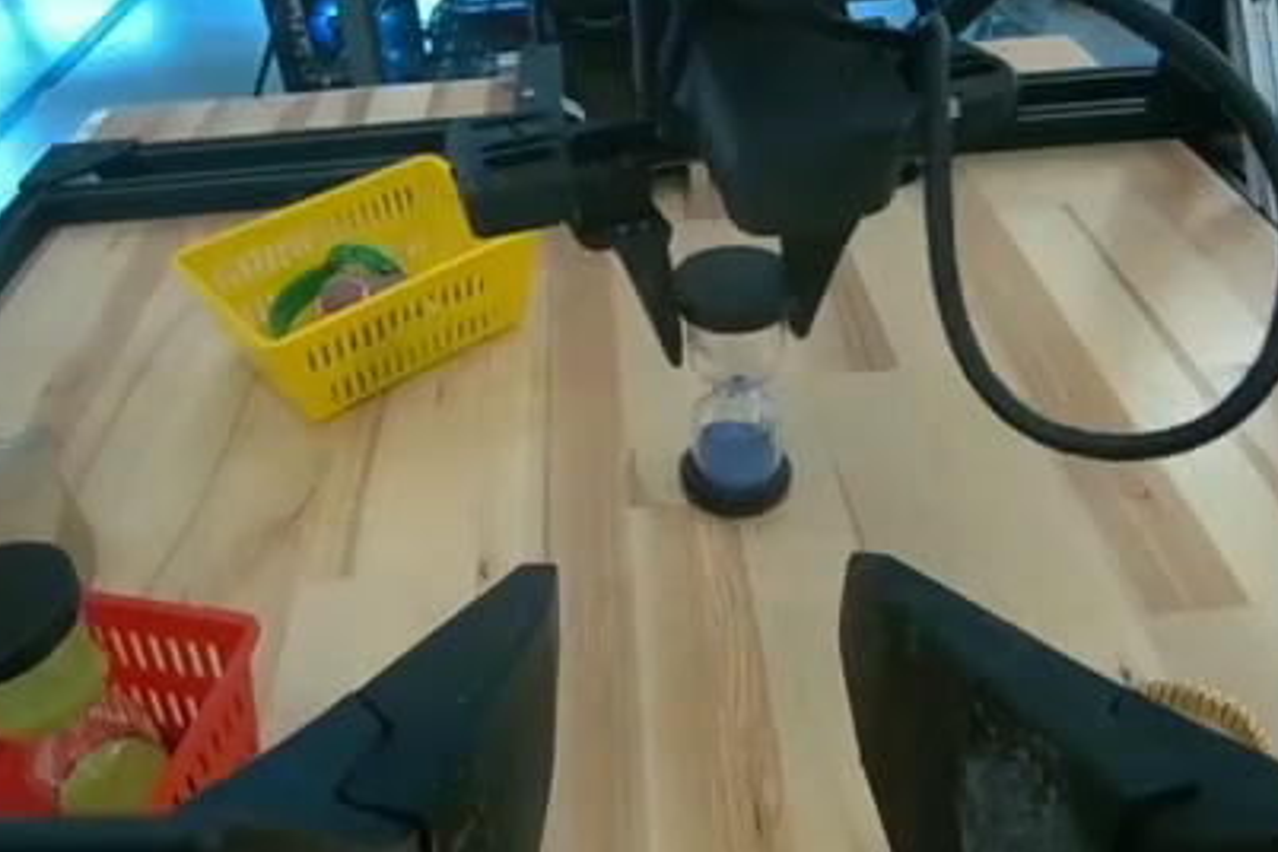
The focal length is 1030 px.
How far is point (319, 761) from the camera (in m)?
0.064
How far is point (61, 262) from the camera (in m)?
0.620
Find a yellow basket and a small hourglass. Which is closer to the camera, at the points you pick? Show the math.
Yellow basket: at (459, 300), depth ≈ 49.3 cm
Small hourglass: at (732, 462), depth ≈ 41.1 cm
Comparison: 41.1 < 49.3
Answer: small hourglass
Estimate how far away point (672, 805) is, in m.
0.323
